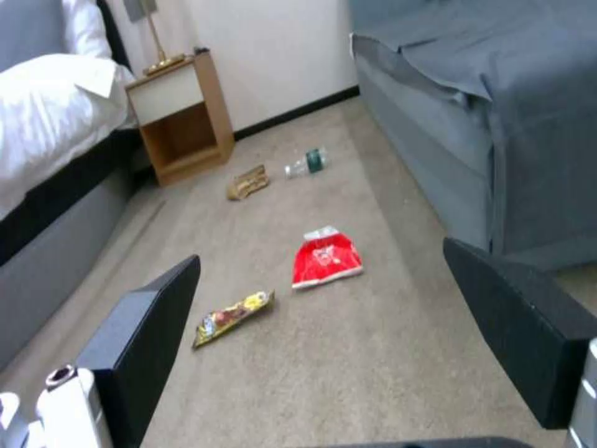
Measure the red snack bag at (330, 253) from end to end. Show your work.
True span ≈ 14.5 cm
Opposite edges: (295, 263), (354, 247)
Span in pixels = sqrt((354 - 295)^2 + (263 - 247)^2) = 61 px
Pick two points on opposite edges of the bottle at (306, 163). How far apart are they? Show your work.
True span ≈ 17.6 cm
Opposite edges: (285, 172), (327, 155)
Span in pixels = sqrt((327 - 285)^2 + (172 - 155)^2) = 45 px
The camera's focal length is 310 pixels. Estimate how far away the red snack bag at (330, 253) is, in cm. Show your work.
Depth = focal length * true span / span in pixels = 310 * 14.5 / 61 = 73.7 cm
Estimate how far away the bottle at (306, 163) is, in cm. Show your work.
Depth = focal length * true span / span in pixels = 310 * 17.6 / 45 = 121.2 cm
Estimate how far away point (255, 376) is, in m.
0.59
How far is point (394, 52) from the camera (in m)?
0.78
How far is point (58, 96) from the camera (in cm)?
118.5
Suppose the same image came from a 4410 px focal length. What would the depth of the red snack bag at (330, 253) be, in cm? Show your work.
Depth = focal length * true span / span in pixels = 4410 * 14.5 / 61 = 1048.3 cm
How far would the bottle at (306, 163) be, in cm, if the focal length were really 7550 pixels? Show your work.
Depth = focal length * true span / span in pixels = 7550 * 17.6 / 45 = 2952.9 cm
